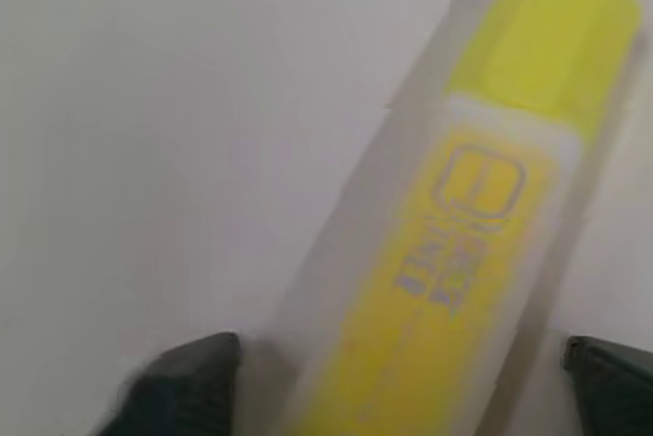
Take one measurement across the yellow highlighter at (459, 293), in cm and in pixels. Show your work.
Actual size ≈ 2.2 cm
Opposite edges: (367, 253), (517, 319)
Apparent size = √((517 - 367)² + (319 - 253)²) = 164 px
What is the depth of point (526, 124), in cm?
10.0
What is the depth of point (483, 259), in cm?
9.3
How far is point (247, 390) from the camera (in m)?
0.101
